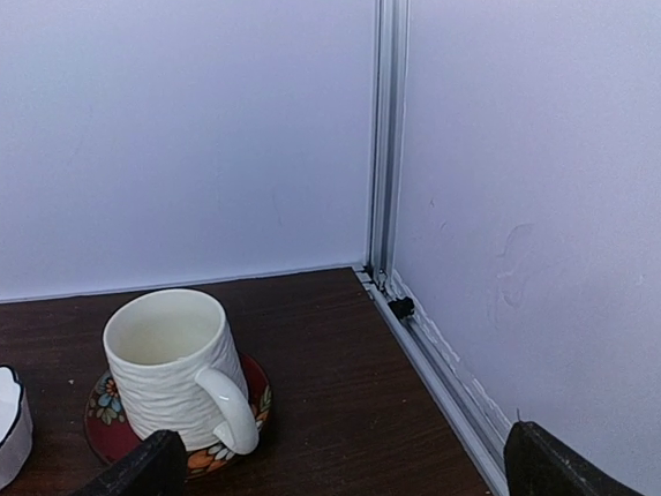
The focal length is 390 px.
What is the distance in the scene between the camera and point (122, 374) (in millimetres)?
218

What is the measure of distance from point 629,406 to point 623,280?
8.0 cm

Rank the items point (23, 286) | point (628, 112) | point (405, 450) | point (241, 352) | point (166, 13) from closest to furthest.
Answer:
point (628, 112) → point (405, 450) → point (241, 352) → point (166, 13) → point (23, 286)

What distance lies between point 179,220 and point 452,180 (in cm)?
32.7

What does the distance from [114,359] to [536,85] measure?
0.345m

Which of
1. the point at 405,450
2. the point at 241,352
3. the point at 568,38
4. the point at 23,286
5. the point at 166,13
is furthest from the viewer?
the point at 23,286

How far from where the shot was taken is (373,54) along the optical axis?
17.48 inches

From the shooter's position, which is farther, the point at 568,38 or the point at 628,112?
the point at 568,38

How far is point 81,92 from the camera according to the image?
1.224 ft

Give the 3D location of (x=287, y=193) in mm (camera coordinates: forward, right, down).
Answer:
(491, -54, -69)

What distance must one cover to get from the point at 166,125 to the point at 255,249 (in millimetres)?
197

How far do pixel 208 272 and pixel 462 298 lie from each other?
1.055 ft

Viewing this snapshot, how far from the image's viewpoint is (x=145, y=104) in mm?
402

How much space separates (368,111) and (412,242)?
17.5cm

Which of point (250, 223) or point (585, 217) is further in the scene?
point (250, 223)

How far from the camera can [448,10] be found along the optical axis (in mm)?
328

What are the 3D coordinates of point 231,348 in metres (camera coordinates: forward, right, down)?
(0.264, -0.070, 0.071)

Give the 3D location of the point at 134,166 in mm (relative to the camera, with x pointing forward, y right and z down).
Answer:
(426, -237, -98)

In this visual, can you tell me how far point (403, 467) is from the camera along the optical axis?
25.0cm

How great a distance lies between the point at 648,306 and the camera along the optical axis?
170 millimetres

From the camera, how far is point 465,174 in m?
0.352

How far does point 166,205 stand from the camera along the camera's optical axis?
1.495 ft

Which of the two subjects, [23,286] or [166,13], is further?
[23,286]
